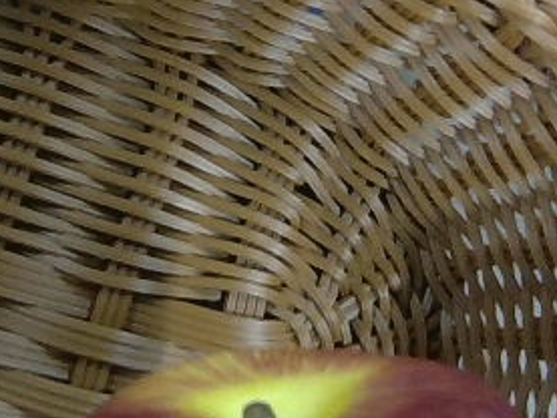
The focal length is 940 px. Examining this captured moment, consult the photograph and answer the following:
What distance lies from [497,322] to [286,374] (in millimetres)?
97

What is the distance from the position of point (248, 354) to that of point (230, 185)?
80 mm

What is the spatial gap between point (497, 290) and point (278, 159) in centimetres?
6.3

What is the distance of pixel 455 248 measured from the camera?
0.243 metres

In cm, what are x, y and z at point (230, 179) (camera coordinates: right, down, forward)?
(-1.2, -0.7, 23.7)

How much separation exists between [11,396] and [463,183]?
4.79 inches

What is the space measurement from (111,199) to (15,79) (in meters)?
0.038

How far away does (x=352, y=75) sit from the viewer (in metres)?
0.229

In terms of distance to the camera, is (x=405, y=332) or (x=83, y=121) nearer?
(x=83, y=121)

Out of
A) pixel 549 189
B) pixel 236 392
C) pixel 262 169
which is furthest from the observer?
pixel 262 169

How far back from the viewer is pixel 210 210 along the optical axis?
23.6 centimetres

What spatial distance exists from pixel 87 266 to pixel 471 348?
0.326ft

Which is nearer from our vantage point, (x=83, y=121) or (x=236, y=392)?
(x=236, y=392)

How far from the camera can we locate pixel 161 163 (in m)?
0.232

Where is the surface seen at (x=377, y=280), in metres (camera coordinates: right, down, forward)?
(0.026, 0.019, 0.250)

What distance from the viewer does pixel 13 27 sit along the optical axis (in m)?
0.222

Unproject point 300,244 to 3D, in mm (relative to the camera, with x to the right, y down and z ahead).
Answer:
(6, 9, 243)

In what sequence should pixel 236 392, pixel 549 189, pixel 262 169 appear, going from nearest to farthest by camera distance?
1. pixel 236 392
2. pixel 549 189
3. pixel 262 169

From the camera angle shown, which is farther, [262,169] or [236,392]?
[262,169]

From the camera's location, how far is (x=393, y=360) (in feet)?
0.529

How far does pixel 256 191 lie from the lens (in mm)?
239

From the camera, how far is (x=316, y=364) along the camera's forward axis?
0.526ft

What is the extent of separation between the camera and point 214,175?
0.773 ft
